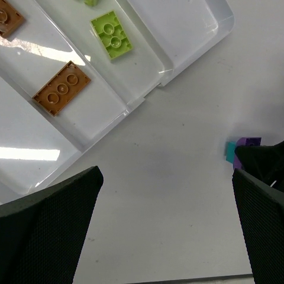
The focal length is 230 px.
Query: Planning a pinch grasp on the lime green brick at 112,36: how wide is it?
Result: 3.1 cm
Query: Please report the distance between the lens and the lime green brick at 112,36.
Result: 27.6 cm
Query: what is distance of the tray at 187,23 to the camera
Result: 32.1 cm
